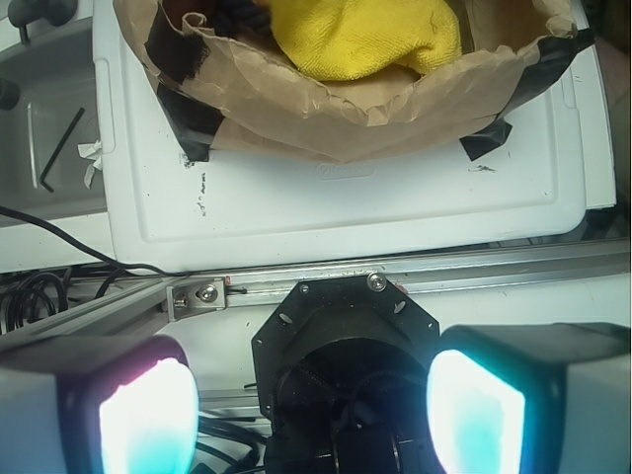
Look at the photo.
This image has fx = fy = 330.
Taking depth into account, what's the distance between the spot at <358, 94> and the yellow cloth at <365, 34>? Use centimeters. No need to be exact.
Approximately 4 centimeters.
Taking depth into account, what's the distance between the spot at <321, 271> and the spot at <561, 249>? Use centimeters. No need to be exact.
Approximately 23 centimeters.
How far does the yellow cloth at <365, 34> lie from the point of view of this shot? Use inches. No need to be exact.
Somewhere near 9 inches.
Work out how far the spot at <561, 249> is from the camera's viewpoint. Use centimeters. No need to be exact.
29 centimeters or so.
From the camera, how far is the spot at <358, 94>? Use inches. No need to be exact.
Close to 10 inches.
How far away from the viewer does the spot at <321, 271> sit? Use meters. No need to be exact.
Approximately 0.31 meters.
